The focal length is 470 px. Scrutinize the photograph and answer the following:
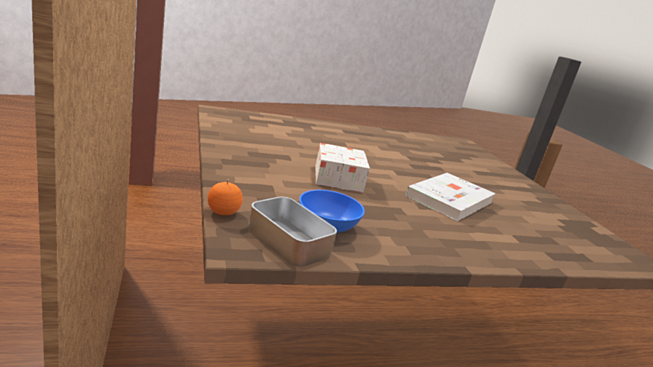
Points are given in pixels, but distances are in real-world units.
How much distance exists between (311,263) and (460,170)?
803 millimetres

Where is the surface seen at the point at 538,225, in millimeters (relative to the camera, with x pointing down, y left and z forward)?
(103, -524, 1161)

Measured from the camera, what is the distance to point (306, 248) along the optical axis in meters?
0.77

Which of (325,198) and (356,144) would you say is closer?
(325,198)

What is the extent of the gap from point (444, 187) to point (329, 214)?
373 mm

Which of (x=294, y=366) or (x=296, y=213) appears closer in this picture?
(x=296, y=213)

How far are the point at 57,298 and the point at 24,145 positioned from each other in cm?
220.4

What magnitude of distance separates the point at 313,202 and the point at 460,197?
0.40 meters

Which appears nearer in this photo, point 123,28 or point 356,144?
point 123,28

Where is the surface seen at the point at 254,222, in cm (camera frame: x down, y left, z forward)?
(6.9, 12.7, 83.4)

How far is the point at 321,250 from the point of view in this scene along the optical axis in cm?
79.6

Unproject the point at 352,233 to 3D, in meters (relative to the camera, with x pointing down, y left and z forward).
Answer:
(0.098, -0.051, 0.923)

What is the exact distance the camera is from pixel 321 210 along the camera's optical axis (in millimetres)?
964

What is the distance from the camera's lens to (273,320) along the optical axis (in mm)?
1611

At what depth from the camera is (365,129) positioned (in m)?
1.67

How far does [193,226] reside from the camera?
2.07m

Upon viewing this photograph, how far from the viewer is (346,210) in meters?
0.96

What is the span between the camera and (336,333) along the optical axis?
1.61 m

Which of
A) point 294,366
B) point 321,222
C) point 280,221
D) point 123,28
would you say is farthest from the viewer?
point 294,366

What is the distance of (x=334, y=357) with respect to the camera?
1.51 m

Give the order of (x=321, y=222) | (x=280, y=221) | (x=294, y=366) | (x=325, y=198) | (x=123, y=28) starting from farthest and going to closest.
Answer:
1. (x=294, y=366)
2. (x=123, y=28)
3. (x=325, y=198)
4. (x=280, y=221)
5. (x=321, y=222)

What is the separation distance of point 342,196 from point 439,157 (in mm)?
661

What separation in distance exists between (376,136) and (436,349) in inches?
30.43
